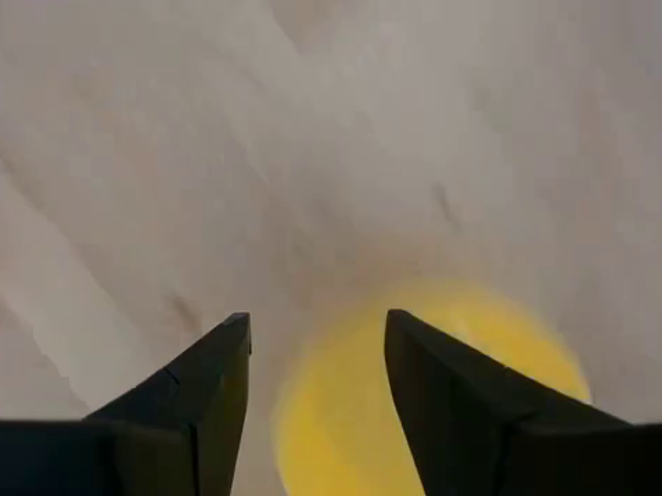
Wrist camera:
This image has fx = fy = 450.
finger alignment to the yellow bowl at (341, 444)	right 3 centimeters, down 12 centimeters
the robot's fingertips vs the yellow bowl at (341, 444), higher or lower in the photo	higher
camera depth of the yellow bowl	23 centimeters
